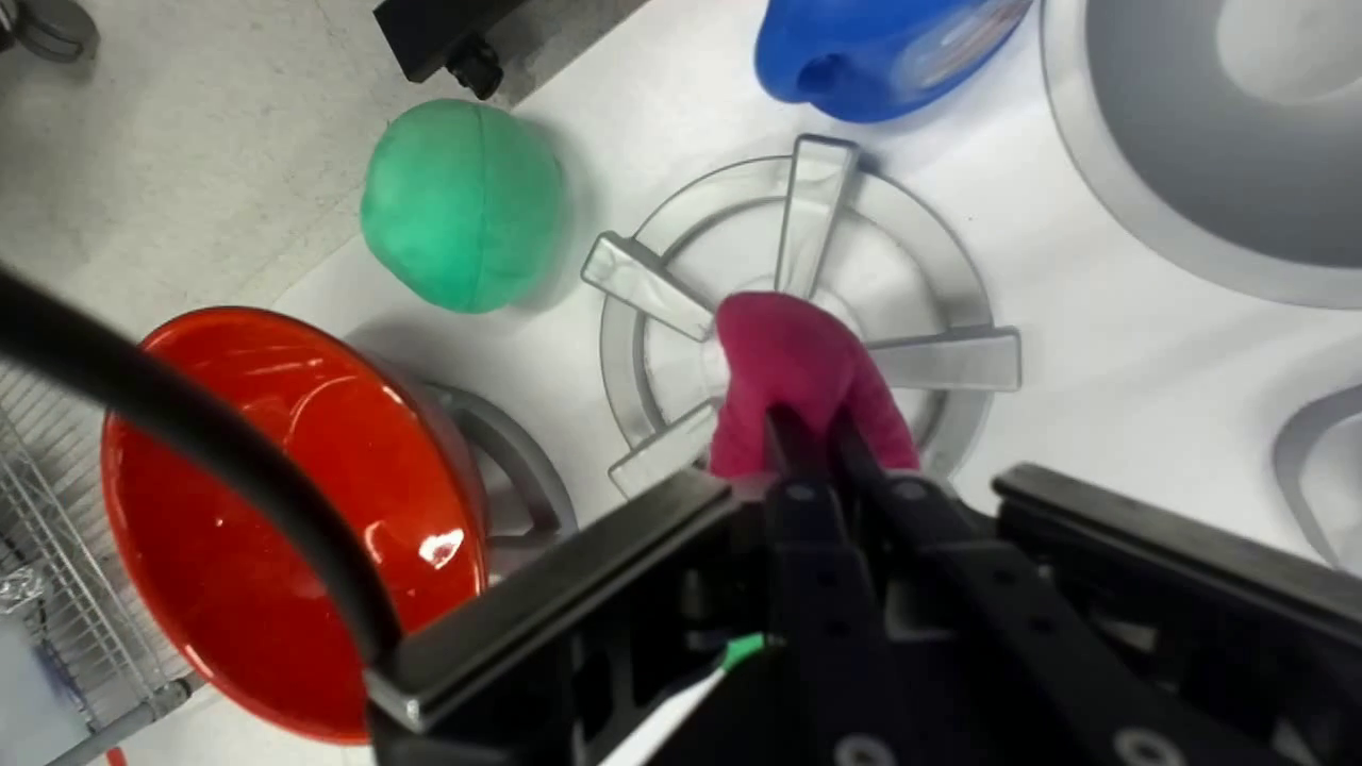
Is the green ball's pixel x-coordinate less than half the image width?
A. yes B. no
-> A
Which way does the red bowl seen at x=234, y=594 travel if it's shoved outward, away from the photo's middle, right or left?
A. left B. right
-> A
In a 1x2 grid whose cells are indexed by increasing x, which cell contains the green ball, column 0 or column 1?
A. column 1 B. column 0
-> B
